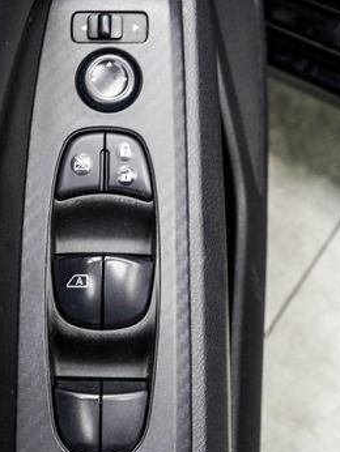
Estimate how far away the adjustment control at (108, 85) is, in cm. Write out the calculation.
Edge pixels: (76, 81), (140, 81)
Real size: about 3.1 cm
Size in the image = 140 - 76 = 64 px
Focal length: about 840 px
Depth = focal length * real size / size in the image = 840 * 3.1 / 64 = 40.7 cm
